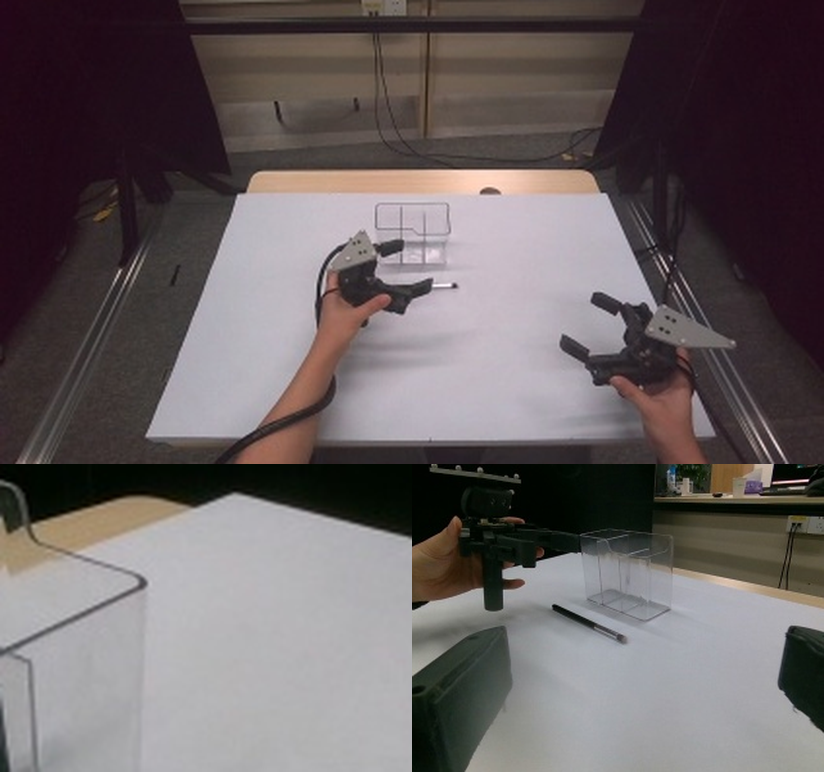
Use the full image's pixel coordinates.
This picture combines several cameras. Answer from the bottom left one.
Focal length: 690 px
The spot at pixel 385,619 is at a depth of 14.6 inches.
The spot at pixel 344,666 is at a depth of 12.6 inches.
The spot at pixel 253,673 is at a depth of 12.1 inches.
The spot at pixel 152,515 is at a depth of 22.7 inches.
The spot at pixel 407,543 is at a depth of 19.2 inches.
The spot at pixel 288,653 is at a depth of 12.8 inches.
